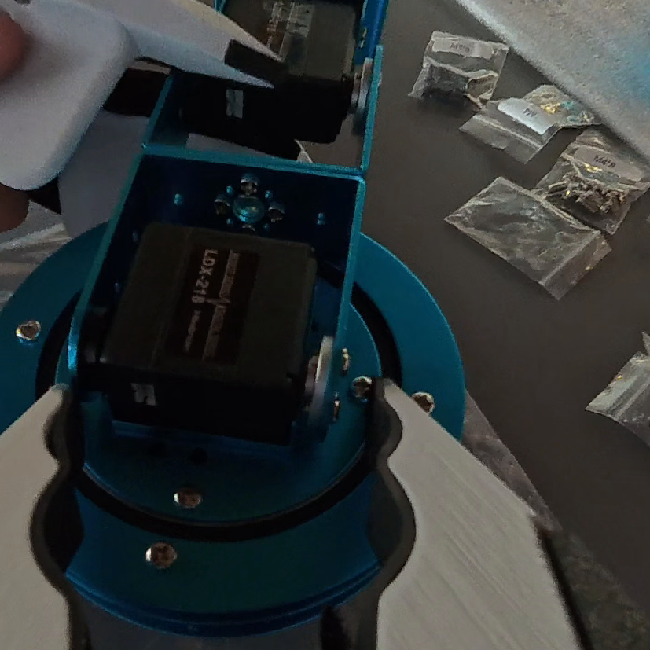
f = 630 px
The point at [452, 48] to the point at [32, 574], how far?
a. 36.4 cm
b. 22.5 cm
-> a
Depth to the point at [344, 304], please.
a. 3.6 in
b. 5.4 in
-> b
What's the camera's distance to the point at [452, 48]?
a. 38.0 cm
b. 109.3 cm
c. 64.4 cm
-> a
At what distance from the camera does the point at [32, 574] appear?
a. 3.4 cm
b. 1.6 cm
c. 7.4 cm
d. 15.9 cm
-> c
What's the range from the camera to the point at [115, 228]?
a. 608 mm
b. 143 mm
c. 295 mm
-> b
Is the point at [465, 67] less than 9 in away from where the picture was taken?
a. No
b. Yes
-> a
